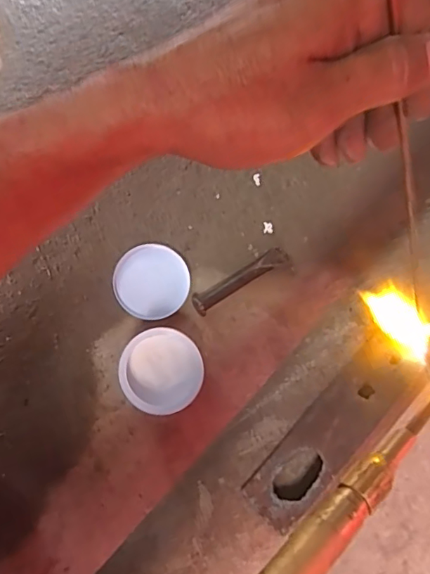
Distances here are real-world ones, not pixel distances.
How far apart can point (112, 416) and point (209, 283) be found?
0.223 meters

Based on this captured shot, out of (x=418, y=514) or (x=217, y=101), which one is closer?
(x=217, y=101)

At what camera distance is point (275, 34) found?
0.183 metres

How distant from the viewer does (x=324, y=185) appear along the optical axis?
74.9 cm

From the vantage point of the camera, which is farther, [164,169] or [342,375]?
[164,169]

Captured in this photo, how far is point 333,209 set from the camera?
74.9 centimetres

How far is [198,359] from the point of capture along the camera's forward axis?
0.616 meters

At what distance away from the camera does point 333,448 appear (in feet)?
1.423

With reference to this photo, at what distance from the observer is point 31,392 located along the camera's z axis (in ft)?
2.109

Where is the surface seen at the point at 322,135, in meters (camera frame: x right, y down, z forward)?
(0.041, -0.060, 0.205)

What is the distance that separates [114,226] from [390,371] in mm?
423

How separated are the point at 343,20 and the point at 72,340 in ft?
1.851

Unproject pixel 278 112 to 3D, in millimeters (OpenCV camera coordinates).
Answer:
(23, -66, 191)

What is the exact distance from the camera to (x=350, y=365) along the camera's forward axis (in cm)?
46.6

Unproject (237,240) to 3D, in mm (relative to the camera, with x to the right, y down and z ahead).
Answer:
(29, -66, 714)

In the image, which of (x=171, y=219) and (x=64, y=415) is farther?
(x=171, y=219)

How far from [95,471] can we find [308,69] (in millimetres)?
583

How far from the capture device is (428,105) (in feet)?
0.767

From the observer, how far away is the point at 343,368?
0.467 metres

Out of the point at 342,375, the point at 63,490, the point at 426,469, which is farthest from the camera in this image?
the point at 426,469

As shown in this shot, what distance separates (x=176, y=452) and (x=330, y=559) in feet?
1.226

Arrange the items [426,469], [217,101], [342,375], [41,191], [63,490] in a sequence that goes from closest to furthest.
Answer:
[217,101]
[41,191]
[342,375]
[63,490]
[426,469]

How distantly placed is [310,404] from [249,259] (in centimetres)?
29.1
